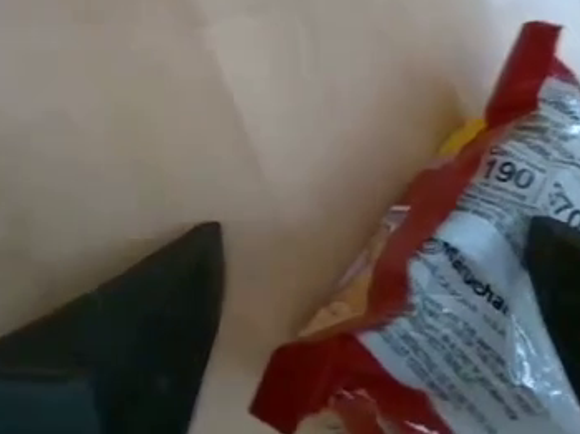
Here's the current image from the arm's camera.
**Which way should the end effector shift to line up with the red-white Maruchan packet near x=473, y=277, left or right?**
Right.

